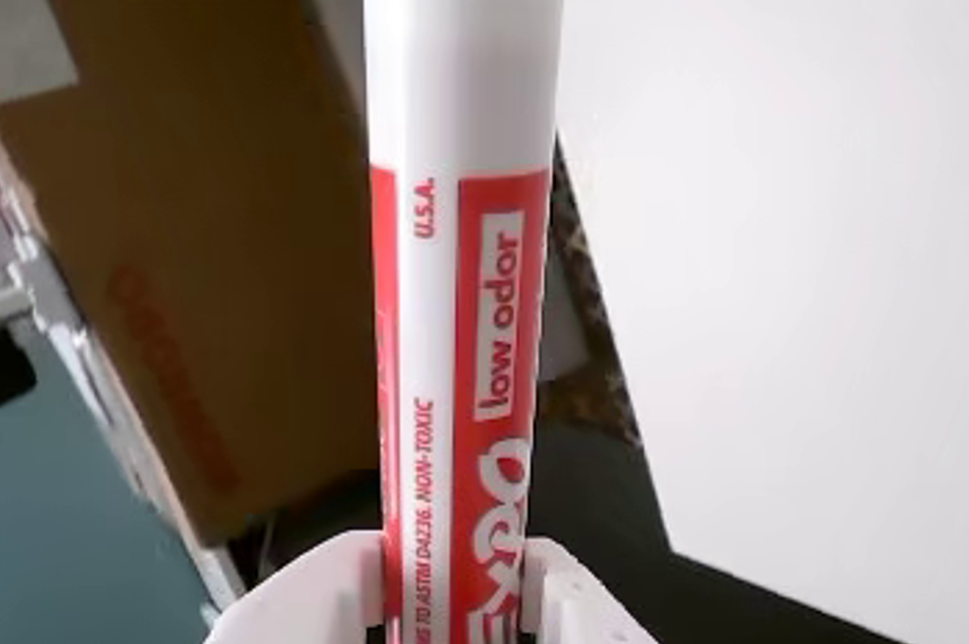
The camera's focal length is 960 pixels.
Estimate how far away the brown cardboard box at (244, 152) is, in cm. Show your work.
True span ≈ 24.8 cm
Edges: (52, 249), (348, 101)
Span in pixels = √((348 - 52)² + (249 - 101)²) = 331 px
Depth = focal length × true span / span in pixels = 960 × 24.8 / 331 = 71.9 cm
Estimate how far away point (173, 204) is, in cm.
70.9
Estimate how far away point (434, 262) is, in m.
0.118
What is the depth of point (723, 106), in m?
0.405
